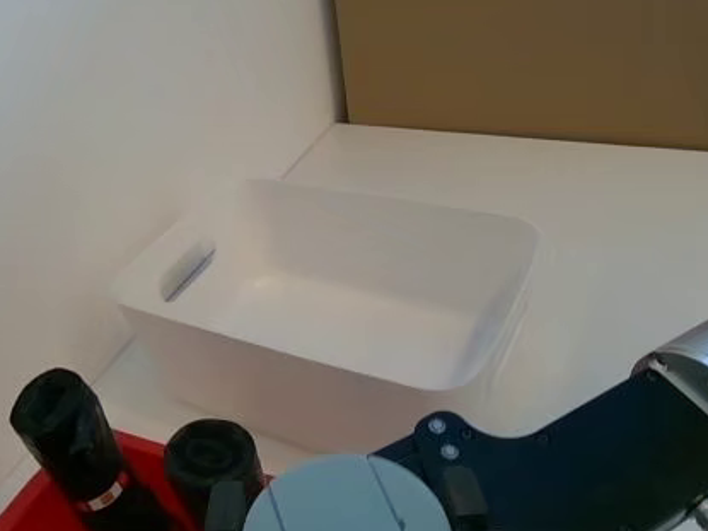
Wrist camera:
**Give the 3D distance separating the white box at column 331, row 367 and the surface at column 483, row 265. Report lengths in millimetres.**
About 200 mm, straight-line.

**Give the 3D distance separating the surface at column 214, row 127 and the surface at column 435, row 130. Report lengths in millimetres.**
About 346 mm, straight-line.

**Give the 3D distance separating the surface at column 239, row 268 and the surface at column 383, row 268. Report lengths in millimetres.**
About 147 mm, straight-line.

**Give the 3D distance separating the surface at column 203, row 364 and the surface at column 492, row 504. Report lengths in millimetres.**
About 339 mm, straight-line.

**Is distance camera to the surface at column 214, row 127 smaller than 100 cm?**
yes

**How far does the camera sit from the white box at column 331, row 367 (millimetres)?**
It's roughly 425 mm from the lens.

